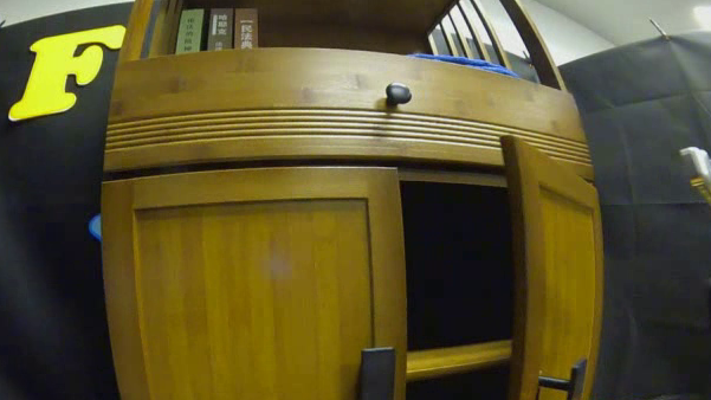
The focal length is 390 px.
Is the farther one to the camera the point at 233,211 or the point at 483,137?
the point at 483,137

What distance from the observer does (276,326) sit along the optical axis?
326 millimetres

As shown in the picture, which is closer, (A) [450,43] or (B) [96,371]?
(B) [96,371]

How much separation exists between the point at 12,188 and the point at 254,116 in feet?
2.273

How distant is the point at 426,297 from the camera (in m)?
0.608

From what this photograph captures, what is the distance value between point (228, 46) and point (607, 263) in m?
0.976

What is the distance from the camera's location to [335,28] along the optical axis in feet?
2.834

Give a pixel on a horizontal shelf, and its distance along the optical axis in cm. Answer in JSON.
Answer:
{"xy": [458, 360], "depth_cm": 40.1}

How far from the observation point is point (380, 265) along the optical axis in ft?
1.186

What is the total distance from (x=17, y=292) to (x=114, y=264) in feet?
1.888

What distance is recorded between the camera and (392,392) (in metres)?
0.303

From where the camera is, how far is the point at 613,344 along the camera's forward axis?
74.6 centimetres

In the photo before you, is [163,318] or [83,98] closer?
[163,318]

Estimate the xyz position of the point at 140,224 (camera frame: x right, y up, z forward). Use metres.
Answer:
(-0.198, -0.016, 0.312)

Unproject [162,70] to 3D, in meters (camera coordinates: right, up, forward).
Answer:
(-0.191, 0.172, 0.351)

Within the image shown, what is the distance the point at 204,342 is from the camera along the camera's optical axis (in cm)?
30.5

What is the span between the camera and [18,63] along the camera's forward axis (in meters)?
0.648

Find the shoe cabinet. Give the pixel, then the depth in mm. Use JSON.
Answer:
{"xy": [341, 100], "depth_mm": 388}

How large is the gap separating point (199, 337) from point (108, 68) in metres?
0.836
